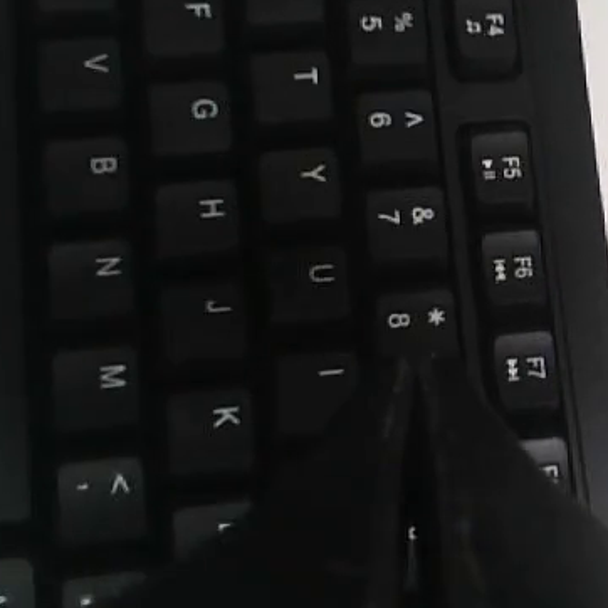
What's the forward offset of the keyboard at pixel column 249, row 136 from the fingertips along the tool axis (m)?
About 0.049 m, forward only.
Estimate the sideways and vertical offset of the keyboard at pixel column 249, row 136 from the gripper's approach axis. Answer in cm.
The gripper should go 3.0 cm to the left and 3.6 cm up.
